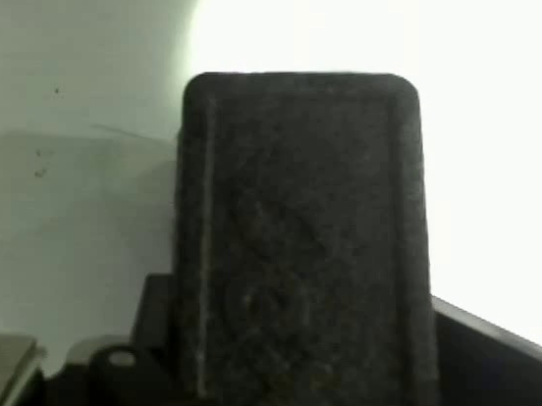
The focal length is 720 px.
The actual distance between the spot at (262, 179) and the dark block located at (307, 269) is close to 21 millimetres.
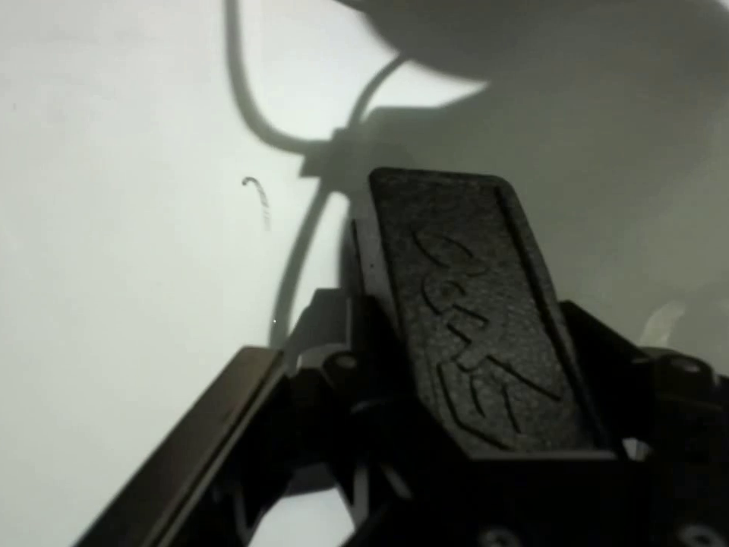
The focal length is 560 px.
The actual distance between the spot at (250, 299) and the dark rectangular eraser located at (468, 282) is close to 79 millimetres.
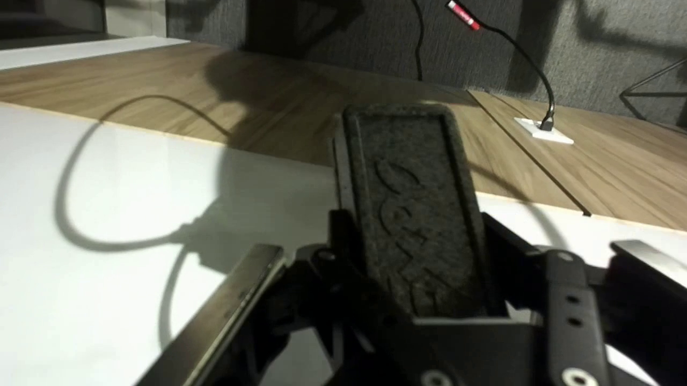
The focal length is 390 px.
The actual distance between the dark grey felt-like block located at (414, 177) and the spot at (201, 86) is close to 756 millimetres.
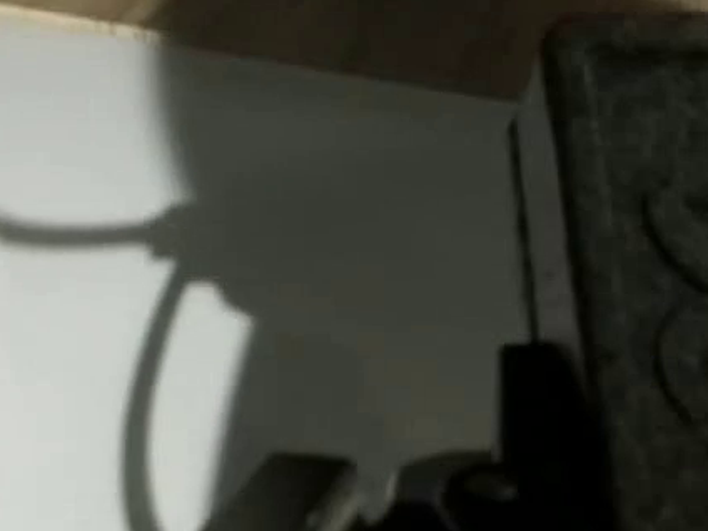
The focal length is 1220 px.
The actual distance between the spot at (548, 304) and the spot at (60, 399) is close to 192 millimetres.
